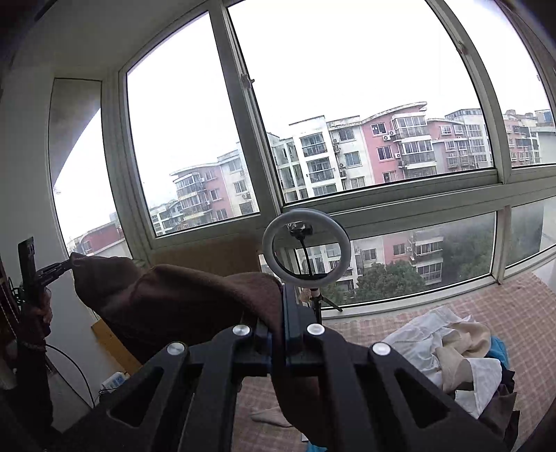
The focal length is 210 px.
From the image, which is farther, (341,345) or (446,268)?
(446,268)

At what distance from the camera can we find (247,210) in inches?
29.55

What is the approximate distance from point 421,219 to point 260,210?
0.521 meters

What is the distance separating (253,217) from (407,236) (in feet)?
1.784

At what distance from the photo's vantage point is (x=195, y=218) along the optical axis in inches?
32.54

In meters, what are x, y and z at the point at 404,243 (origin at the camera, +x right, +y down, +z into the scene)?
(0.447, 0.047, 0.662)

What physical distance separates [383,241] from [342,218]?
0.664ft

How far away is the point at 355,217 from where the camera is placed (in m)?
0.605

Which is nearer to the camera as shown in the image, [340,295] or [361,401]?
[361,401]

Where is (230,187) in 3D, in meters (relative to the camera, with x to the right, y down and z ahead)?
(-0.171, -0.154, 0.741)

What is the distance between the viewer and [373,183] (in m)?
0.625

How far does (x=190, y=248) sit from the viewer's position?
79.4 cm

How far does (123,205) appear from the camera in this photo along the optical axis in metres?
0.849

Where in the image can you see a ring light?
[306,213]

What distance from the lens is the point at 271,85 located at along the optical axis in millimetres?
605

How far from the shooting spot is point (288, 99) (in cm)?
60.9

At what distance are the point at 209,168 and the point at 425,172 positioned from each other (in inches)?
29.78
